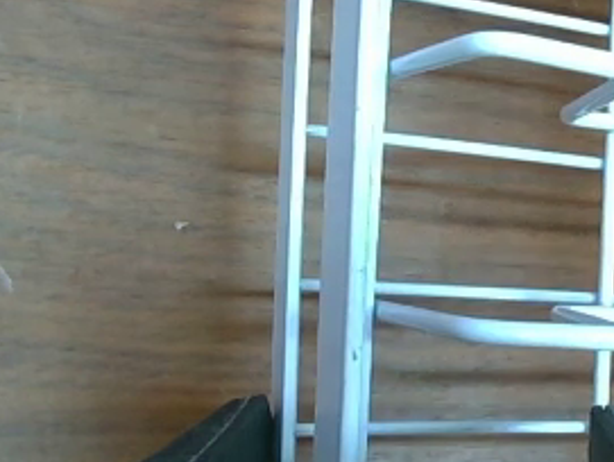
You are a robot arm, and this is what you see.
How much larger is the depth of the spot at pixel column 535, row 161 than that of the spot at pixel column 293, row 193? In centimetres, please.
4.7 cm
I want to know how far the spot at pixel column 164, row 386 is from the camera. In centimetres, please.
19.5 cm
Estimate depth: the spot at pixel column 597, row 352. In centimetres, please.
20.8 cm
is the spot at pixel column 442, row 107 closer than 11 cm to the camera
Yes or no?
no
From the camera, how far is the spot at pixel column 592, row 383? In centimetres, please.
21.2 cm
